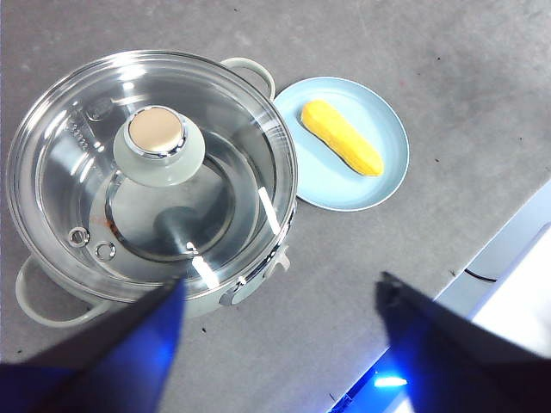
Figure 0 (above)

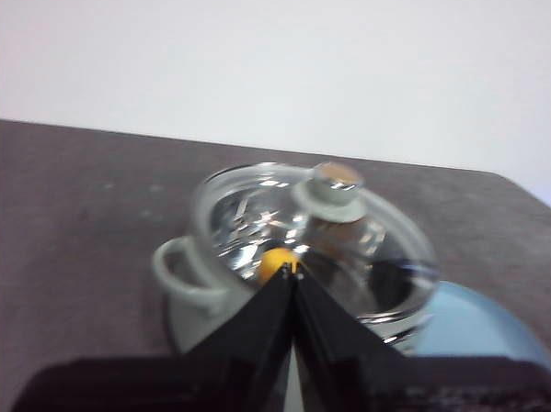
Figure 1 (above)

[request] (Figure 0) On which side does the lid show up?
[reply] Left
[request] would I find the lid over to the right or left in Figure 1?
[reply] Right
